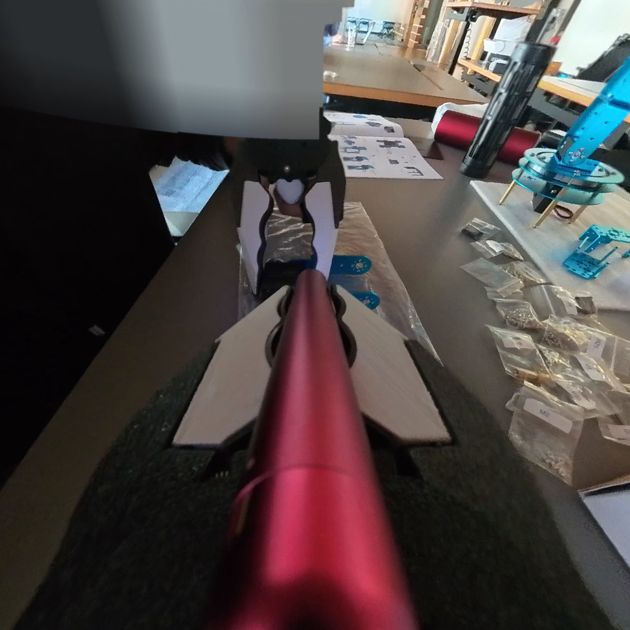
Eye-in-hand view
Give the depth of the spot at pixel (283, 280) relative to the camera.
25.5 cm
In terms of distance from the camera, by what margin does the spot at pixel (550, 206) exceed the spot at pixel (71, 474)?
21.0 cm
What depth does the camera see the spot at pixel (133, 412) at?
18.3 cm
